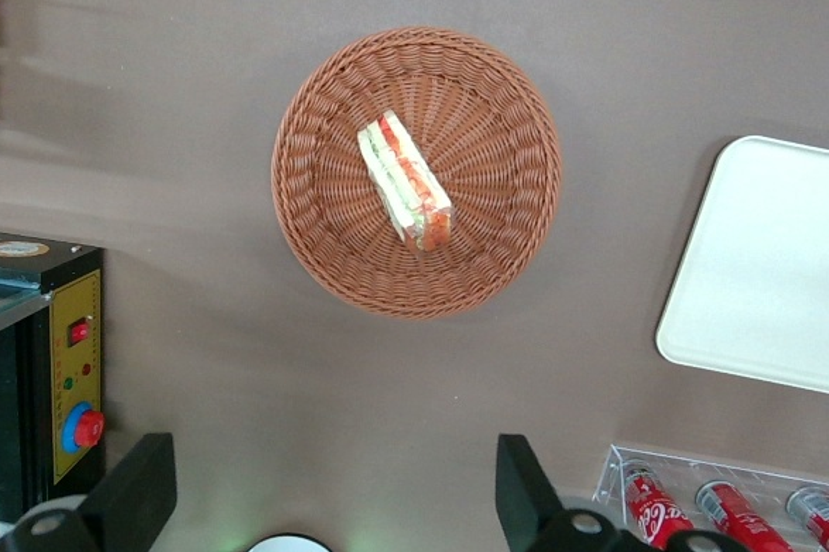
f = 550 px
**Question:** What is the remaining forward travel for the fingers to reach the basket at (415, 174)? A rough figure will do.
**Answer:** 0.36 metres in the pointing direction.

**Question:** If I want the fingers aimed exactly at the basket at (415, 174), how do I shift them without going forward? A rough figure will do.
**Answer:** Slide 0.05 metres right and 0.08 metres up.

